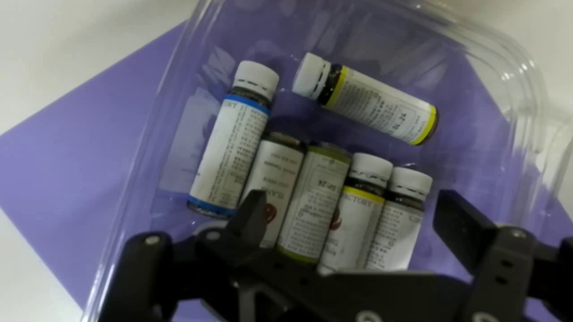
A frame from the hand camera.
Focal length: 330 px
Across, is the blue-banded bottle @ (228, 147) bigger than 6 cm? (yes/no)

No.

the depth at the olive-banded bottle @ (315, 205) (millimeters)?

Approximately 159 mm.

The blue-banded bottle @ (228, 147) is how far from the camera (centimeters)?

Approximately 15.6 cm.

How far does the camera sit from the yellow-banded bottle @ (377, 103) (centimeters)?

Approximately 17.1 cm.

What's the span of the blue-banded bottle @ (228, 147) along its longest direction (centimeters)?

Approximately 7.8 cm.

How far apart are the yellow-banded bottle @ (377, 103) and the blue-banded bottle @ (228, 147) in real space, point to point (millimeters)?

Approximately 79 mm.

